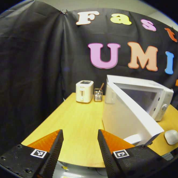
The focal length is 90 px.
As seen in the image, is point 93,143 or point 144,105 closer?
point 93,143

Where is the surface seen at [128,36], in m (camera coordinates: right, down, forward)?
(0.393, -0.579, 0.628)

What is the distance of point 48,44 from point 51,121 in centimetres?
69.0

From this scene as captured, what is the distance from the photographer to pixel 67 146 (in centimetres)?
25.3

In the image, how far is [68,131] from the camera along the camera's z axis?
0.345 metres

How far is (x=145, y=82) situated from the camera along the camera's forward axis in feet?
1.464

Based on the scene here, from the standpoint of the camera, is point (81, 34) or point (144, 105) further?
point (81, 34)

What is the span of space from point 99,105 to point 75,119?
24.3 cm

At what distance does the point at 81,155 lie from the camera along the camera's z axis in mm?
219

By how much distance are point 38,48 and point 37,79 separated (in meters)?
0.285

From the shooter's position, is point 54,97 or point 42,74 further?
point 54,97

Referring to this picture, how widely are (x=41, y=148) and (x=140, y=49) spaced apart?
3.076 ft

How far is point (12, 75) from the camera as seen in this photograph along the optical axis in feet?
1.187

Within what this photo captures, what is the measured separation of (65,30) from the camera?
0.704 metres

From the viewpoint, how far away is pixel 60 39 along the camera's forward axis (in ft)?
2.314

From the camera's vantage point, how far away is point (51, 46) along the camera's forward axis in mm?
641

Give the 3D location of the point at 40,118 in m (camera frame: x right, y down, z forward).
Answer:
(-0.412, 0.285, 0.618)
